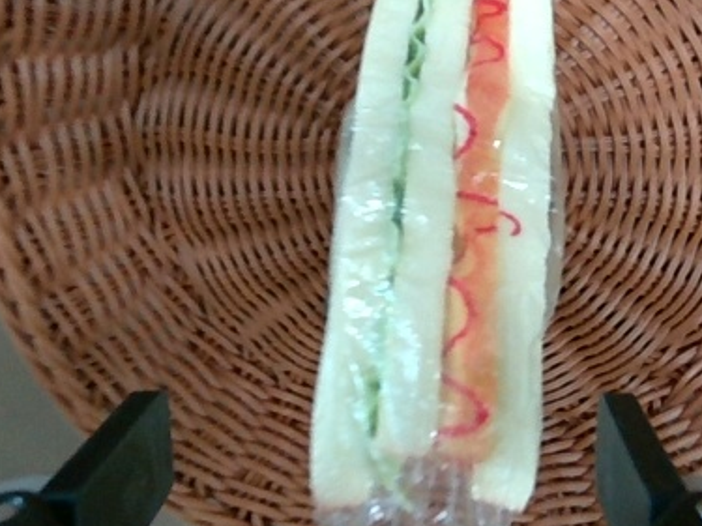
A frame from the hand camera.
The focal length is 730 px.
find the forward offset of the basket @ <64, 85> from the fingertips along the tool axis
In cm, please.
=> 7.7 cm
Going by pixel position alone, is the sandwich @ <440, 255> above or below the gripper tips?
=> above
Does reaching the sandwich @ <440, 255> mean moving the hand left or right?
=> right
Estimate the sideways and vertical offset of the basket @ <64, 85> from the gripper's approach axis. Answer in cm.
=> left 10.7 cm, up 6.8 cm
